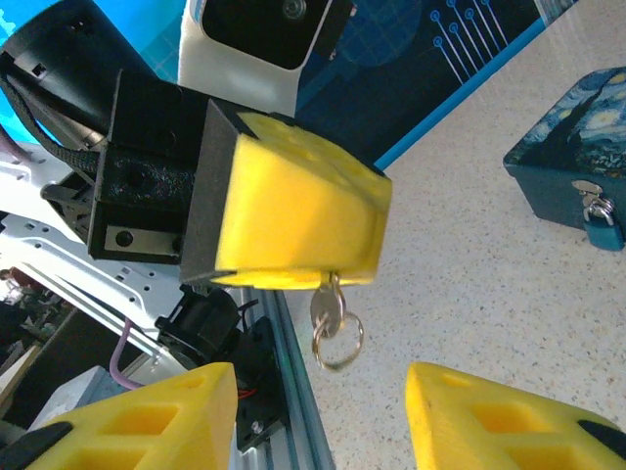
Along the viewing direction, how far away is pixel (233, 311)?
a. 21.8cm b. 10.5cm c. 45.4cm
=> c
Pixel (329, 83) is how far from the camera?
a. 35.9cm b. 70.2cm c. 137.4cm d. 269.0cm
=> b
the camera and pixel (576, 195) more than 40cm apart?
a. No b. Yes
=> a
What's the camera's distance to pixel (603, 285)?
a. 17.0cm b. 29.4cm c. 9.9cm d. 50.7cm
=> b
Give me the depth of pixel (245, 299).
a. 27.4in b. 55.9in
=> a
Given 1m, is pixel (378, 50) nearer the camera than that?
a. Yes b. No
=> a
